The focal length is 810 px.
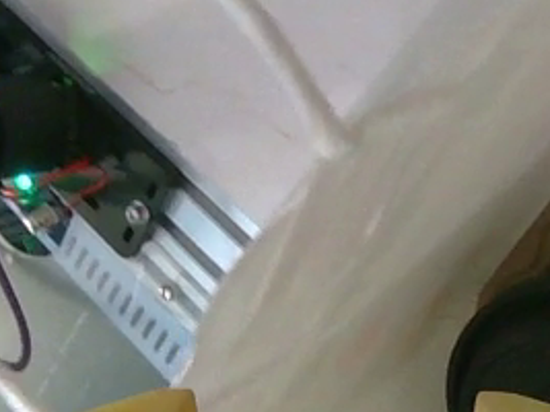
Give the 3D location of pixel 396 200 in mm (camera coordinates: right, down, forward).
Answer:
(26, -1, 171)

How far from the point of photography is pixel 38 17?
0.51 meters

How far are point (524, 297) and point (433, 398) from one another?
0.07 meters

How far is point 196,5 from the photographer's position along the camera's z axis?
1.459ft

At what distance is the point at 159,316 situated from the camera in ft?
1.67

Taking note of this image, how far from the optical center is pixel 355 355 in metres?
0.26

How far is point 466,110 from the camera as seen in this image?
166mm

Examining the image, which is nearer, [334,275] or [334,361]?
[334,275]

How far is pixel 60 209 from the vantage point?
536mm

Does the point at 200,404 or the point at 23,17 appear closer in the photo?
the point at 200,404

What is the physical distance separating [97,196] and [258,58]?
0.14 meters

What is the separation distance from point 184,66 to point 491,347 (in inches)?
10.40

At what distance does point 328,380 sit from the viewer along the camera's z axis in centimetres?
24.8

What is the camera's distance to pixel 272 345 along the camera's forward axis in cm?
17.0

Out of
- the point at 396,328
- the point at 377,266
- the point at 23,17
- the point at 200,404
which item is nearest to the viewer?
the point at 200,404

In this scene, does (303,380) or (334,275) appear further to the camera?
(303,380)

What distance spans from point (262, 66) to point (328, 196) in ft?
1.01

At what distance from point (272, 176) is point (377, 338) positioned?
0.621 ft

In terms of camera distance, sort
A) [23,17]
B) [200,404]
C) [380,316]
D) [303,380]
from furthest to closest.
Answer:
[23,17]
[380,316]
[303,380]
[200,404]

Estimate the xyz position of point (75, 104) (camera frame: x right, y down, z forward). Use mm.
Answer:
(-119, -61, 489)

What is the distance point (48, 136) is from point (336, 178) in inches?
14.68

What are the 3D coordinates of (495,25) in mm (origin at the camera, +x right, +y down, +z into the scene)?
(30, -25, 107)

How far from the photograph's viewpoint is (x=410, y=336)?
0.31 meters
